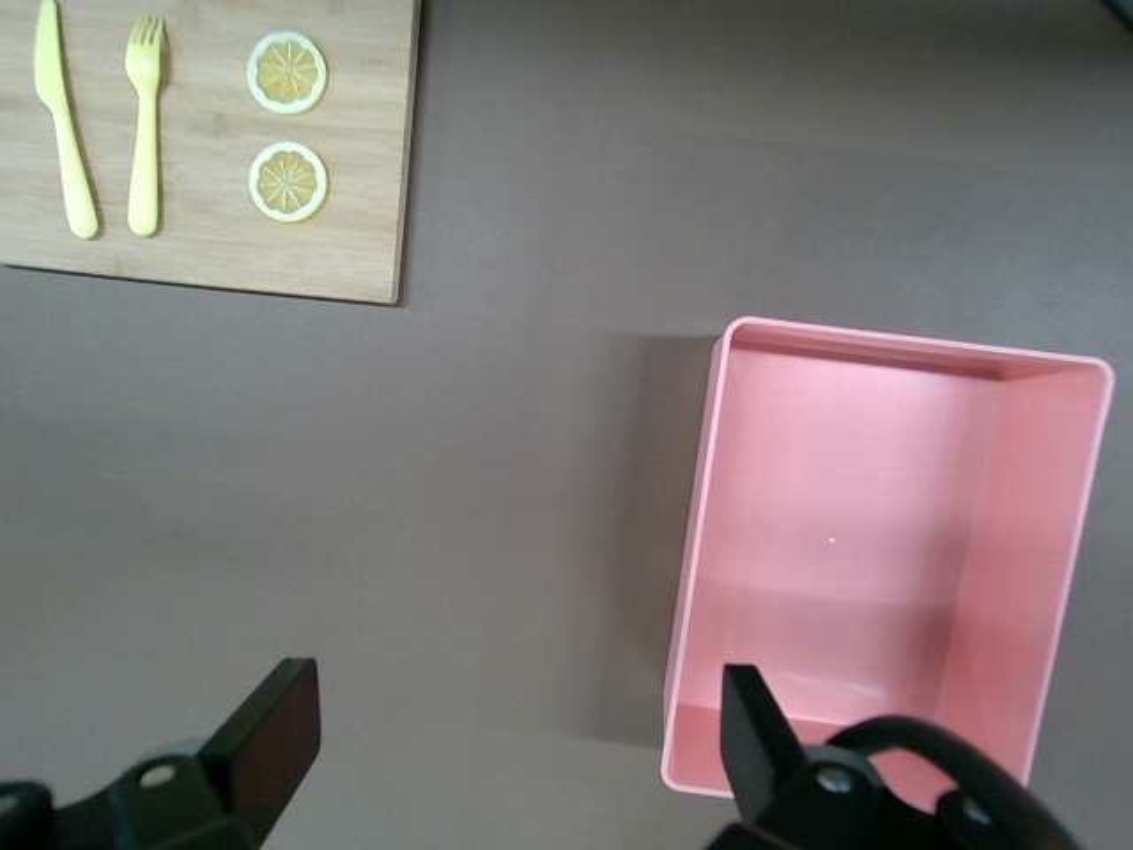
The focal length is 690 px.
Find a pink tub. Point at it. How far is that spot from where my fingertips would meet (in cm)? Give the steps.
Where the fingertips would meet: pixel (525, 677), depth ≈ 16.4 cm
Pink tub: pixel (891, 494), depth ≈ 52.8 cm
Ahead = object depth - fingertip depth = 52.8 - 16.4 = 36.4 cm
Right of the fingertips ≈ 25.9 cm
Down from the fingertips ≈ -0.8 cm
Total distance = sqrt(ahead^2 + right^2 + down^2) = sqrt(36.4^2 + 25.9^2 + (-0.8)^2) = 44.7 cm
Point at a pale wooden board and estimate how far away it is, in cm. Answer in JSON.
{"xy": [215, 239], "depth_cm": 52.1}
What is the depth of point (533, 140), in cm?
51.2
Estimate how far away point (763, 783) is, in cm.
11.7
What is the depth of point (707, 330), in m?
0.522
